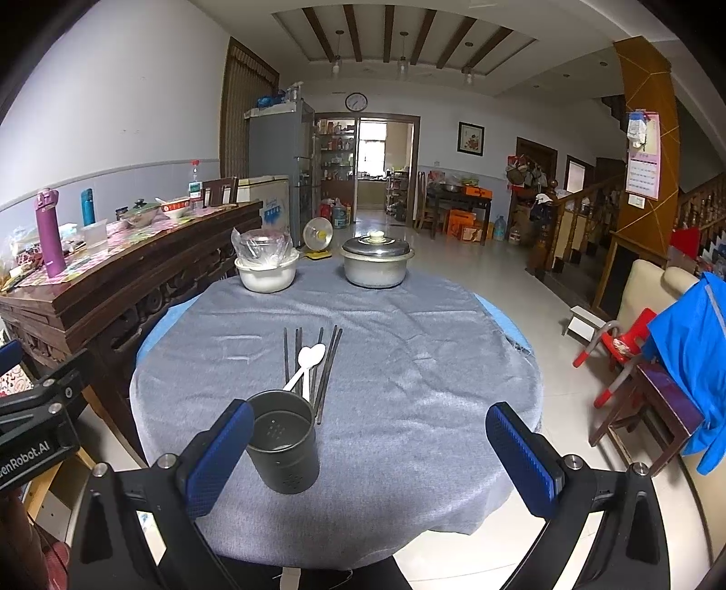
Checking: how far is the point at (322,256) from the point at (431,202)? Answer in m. Approximately 2.41 metres
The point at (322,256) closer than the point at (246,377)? No
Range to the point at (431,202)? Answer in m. Approximately 4.23 metres
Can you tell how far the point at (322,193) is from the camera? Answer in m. Approximately 4.32 metres
